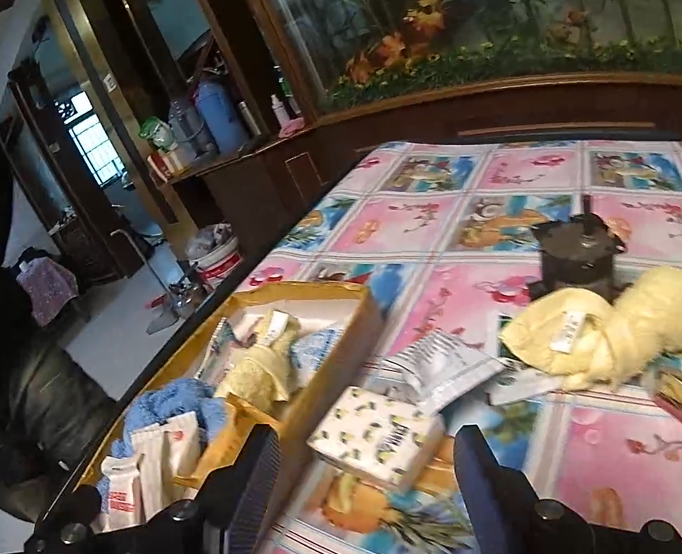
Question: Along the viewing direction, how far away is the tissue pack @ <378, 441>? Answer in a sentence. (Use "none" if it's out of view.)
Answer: The camera is 22.2 cm from the tissue pack @ <378, 441>.

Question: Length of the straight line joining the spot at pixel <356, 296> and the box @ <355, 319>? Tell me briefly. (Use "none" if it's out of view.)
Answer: Estimated: 3.7 cm.

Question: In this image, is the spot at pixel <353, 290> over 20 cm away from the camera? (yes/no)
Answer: yes

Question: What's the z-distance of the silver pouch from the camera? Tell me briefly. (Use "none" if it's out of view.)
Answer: Estimated at 23.7 cm.

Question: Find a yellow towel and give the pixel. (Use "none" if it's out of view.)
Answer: <649, 332>

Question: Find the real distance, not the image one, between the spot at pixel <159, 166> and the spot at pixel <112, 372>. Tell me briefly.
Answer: Looks like 125.2 cm.

